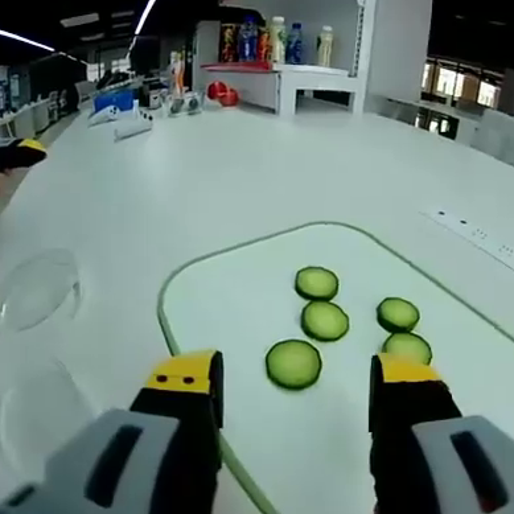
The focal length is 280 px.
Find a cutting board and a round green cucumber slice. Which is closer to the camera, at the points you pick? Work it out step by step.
Cutting board: at (299, 445), depth ≈ 10.5 cm
Round green cucumber slice: at (316, 283), depth ≈ 20.3 cm
Compare the depths: 10.5 < 20.3
Closer: cutting board
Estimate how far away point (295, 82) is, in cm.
80.2
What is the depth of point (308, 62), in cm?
103.5
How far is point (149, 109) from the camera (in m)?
0.96
